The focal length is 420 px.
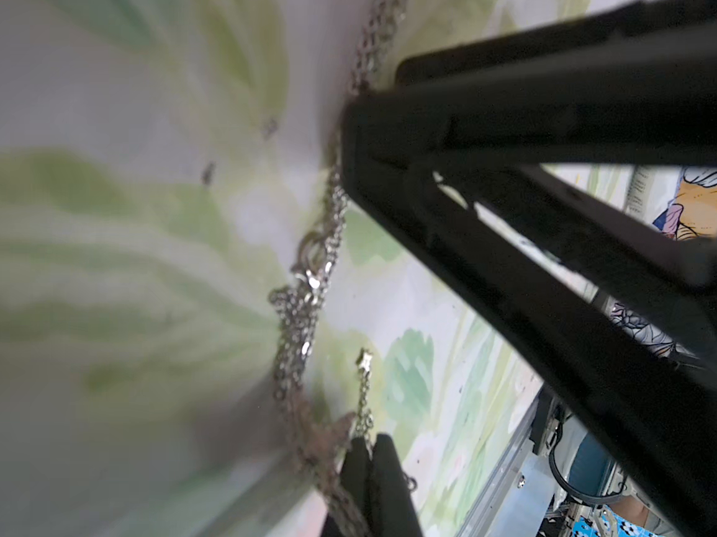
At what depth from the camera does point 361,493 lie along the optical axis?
80 millimetres

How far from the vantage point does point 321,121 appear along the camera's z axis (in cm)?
6.6

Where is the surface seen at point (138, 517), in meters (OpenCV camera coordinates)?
(-0.032, 0.034, 0.066)

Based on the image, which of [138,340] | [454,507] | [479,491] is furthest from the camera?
[479,491]

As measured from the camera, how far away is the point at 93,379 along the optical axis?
53 millimetres

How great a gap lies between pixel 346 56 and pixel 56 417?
0.060 meters

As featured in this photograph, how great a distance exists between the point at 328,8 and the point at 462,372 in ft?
0.442

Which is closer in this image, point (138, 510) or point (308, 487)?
point (138, 510)

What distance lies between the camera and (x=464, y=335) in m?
0.152

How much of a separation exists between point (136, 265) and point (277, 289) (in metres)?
0.024

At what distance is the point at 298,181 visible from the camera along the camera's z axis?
0.220ft

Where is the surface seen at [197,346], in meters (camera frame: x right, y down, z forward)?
(-0.023, 0.010, 0.063)

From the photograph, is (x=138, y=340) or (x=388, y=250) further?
(x=388, y=250)

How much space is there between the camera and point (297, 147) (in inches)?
2.53

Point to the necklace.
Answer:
(308, 284)

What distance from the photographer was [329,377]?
9.3 centimetres

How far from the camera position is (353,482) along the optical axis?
82 millimetres
